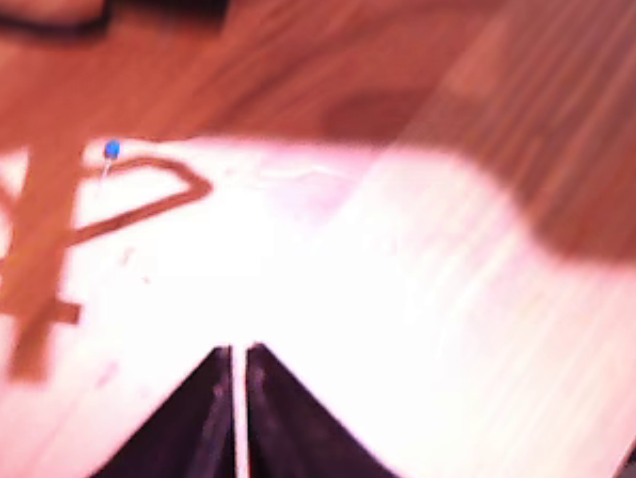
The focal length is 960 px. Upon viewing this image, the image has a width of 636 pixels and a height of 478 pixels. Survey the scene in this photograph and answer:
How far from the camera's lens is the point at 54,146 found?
8.85 inches

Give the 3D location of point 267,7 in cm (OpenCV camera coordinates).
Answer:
(-1.3, -6.1, 24.9)

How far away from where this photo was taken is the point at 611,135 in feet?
0.858

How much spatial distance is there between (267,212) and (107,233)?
0.039 metres

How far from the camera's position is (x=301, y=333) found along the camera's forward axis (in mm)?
226

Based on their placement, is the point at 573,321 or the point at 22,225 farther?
the point at 573,321

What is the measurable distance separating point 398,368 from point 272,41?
0.088 metres

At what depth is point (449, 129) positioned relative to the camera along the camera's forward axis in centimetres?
25.1

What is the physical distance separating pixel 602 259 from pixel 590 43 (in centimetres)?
6.1

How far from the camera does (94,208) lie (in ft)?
0.731

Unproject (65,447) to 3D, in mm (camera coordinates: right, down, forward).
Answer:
(-54, 45, 206)

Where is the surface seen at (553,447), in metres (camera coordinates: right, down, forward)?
(0.053, 0.047, 0.232)

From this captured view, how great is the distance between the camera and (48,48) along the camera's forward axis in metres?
0.232

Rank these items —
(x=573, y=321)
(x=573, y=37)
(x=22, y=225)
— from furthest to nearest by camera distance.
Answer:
1. (x=573, y=37)
2. (x=573, y=321)
3. (x=22, y=225)

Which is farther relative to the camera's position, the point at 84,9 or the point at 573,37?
the point at 573,37

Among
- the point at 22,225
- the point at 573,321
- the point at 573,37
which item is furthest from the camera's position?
the point at 573,37

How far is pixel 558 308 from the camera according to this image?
243 mm

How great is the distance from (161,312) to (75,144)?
0.150 feet

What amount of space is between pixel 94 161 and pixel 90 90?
0.019 m

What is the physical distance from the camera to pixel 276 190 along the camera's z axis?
0.235 meters

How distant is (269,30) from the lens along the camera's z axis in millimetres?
247

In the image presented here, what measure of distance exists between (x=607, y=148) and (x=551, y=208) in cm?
2.4

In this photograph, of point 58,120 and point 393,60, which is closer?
point 58,120
